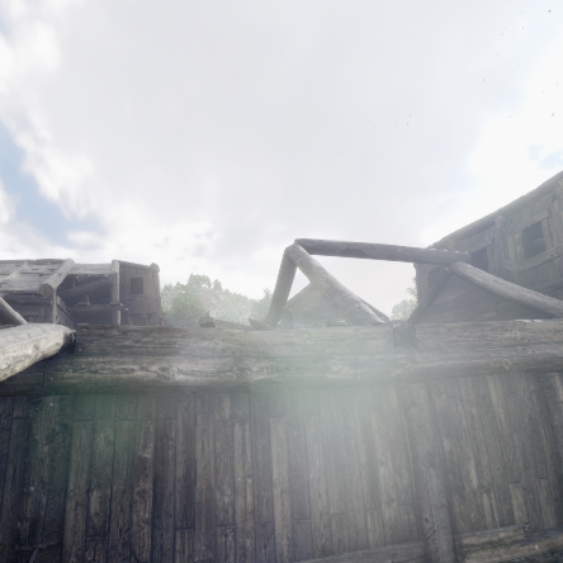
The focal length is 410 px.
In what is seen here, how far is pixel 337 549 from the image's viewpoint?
4.83 m

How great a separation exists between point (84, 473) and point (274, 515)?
2.32m

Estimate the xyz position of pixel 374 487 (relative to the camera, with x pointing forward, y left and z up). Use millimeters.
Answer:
(5188, -1221, -2741)

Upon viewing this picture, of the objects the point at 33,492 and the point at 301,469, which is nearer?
the point at 33,492

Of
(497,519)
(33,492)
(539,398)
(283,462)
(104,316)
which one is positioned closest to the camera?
(33,492)

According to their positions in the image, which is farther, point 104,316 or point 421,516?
point 104,316

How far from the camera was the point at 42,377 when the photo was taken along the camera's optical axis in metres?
4.46

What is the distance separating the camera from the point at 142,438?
4611 millimetres

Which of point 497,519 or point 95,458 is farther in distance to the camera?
point 497,519

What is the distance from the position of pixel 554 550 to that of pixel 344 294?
488 cm

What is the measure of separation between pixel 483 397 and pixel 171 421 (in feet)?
14.8

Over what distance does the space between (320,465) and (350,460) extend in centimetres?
43

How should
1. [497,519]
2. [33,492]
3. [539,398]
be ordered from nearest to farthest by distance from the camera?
[33,492], [497,519], [539,398]

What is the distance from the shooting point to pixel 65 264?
67.6ft

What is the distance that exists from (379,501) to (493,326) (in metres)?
3.21

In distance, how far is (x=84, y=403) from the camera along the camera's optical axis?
460 cm

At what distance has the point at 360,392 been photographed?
5.60 m

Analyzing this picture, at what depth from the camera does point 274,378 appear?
17.2ft

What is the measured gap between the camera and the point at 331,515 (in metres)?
4.94

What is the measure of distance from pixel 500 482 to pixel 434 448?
1.20m

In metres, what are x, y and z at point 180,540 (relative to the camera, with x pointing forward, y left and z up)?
(4.41, 1.18, -3.04)

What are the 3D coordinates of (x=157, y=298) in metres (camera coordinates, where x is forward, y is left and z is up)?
(23.36, 7.27, -1.11)

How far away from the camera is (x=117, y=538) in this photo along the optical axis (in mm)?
4242
